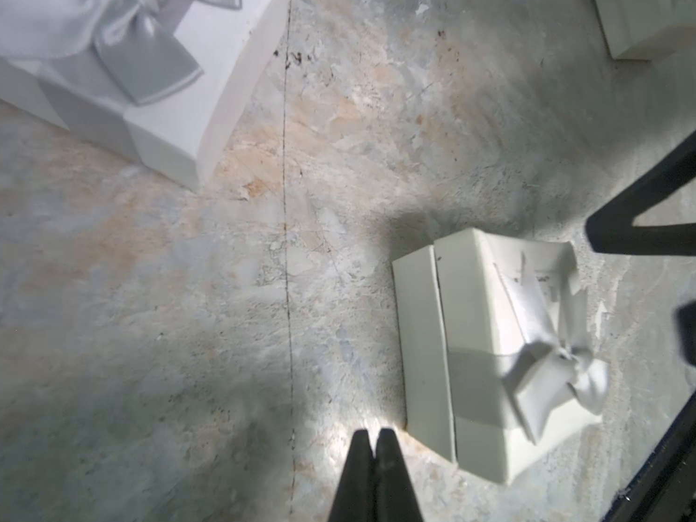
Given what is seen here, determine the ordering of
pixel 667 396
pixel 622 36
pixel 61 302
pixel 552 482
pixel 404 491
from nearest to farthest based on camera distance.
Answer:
pixel 404 491 < pixel 61 302 < pixel 552 482 < pixel 667 396 < pixel 622 36

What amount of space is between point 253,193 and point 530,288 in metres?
0.110

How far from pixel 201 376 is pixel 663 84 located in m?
0.395

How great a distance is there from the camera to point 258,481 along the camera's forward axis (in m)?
0.116

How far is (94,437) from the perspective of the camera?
0.344 feet

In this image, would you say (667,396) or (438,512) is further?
(667,396)

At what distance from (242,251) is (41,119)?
0.075m

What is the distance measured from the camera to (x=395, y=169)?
0.504 ft

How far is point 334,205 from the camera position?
0.141m

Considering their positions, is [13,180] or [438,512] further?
[438,512]

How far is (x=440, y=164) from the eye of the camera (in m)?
0.163

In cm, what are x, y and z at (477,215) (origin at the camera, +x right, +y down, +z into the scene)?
(7.1, -2.3, 16.6)

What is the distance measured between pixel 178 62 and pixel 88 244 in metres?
0.064

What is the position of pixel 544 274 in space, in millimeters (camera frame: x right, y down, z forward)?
(71, 5, 108)

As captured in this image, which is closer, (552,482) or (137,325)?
(137,325)

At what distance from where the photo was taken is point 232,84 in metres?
0.104

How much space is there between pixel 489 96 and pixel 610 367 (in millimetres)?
171

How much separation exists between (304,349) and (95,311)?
0.230ft

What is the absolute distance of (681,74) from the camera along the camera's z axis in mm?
264

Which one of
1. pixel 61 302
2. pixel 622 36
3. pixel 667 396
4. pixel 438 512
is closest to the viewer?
pixel 61 302

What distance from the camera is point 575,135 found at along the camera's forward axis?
202 millimetres

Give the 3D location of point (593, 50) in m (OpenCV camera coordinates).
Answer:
(0.186, -0.149, 0.224)

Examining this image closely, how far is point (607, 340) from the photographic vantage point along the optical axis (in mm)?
183
